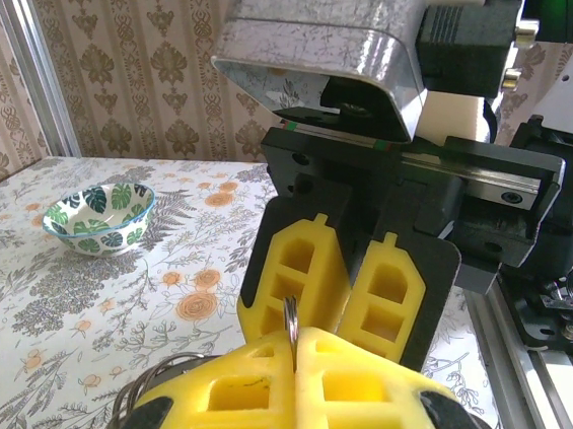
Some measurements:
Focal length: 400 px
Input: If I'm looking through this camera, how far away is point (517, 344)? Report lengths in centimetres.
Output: 32.8 cm
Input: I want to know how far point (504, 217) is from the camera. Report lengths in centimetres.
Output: 13.2 cm
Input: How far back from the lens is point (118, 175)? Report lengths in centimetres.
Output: 66.7 cm
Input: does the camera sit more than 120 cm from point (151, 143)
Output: no
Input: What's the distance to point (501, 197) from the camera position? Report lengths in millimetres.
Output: 123 mm
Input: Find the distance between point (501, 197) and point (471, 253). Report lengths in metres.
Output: 0.031 m
